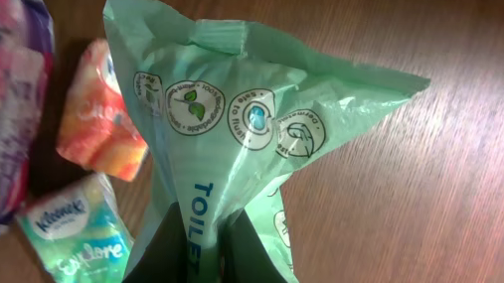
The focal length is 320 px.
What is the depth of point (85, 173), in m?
0.21
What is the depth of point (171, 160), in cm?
8.3
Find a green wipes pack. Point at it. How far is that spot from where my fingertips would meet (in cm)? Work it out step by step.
Where the fingertips would meet: pixel (204, 221), depth ≈ 9.5 cm
Green wipes pack: pixel (72, 223), depth ≈ 18.5 cm
Ahead = object depth − fingertip depth = 18.5 − 9.5 = 9.0 cm
Right of the fingertips ≈ -7.6 cm
Down from the fingertips ≈ 3.5 cm
Straight-line distance = √(ahead² + right² + down²) = √(9.0² + (-7.6)² + 3.5²) = 12.3 cm
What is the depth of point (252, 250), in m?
0.07
